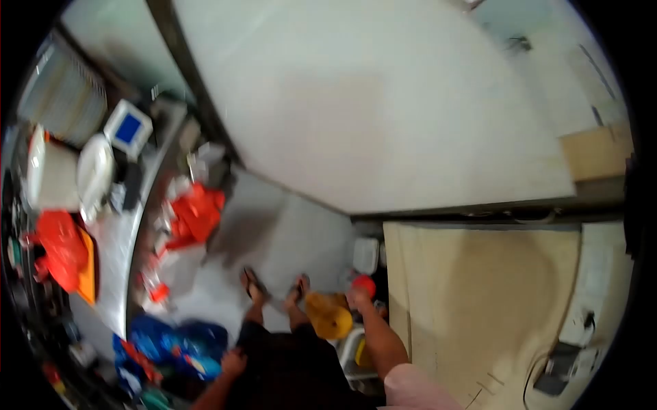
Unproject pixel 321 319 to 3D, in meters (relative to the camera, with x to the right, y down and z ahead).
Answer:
(0.009, 0.672, 1.127)

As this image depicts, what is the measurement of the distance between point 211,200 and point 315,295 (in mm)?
904

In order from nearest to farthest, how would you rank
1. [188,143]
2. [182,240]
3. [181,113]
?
[181,113], [188,143], [182,240]

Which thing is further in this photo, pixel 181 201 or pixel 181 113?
pixel 181 201

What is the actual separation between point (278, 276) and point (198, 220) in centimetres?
71.7

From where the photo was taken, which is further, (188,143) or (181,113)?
(188,143)

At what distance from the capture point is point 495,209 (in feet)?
1.196

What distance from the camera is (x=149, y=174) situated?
0.431m

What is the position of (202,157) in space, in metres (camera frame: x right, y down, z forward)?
(-0.418, -0.176, 0.650)

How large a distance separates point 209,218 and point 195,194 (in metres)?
0.135

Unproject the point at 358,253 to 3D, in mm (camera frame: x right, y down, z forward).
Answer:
(223, 264, 1171)

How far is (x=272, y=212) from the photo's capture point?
1283 mm

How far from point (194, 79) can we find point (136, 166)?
30.5 centimetres

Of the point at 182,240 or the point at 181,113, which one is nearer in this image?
the point at 181,113

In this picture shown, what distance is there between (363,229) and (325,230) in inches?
10.71

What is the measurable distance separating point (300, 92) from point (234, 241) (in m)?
0.949

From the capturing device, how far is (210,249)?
3.891ft

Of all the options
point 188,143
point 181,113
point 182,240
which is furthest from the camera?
point 182,240

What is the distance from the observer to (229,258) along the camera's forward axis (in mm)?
1235

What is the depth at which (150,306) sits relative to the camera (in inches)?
20.83

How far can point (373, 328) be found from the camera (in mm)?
495

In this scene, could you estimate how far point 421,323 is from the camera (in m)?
0.493

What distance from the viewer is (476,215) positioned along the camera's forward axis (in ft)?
1.396
